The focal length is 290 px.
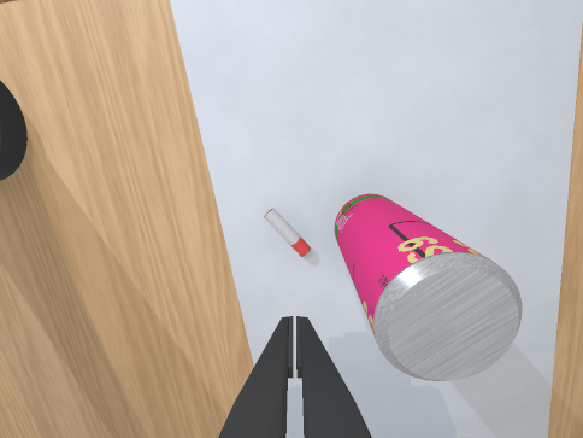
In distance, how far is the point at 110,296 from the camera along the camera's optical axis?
256 millimetres

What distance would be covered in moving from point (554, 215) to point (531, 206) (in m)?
0.020

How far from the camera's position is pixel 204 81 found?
20.9cm

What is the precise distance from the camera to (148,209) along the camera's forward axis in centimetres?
23.6

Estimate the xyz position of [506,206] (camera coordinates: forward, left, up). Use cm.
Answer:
(22.6, -16.6, 0.9)

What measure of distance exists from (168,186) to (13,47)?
13.9 cm

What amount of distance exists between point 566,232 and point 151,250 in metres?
0.337

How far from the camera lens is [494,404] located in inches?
10.67

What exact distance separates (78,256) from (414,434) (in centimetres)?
35.1

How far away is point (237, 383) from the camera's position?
0.275 metres

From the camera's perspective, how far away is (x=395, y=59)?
0.203 m

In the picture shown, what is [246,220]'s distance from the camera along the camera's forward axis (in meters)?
0.233

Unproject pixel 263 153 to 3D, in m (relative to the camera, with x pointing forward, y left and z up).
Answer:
(0.220, 0.022, 0.049)

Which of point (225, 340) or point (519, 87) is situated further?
point (225, 340)

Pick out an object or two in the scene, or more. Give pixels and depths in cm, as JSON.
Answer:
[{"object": "battery", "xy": [287, 232], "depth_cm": 22.4}, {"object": "can", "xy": [427, 292], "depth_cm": 9.9}]

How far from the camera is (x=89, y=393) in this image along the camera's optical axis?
11.13 inches

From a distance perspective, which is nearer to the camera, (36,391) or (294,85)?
(294,85)

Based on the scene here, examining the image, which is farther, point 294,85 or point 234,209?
point 234,209
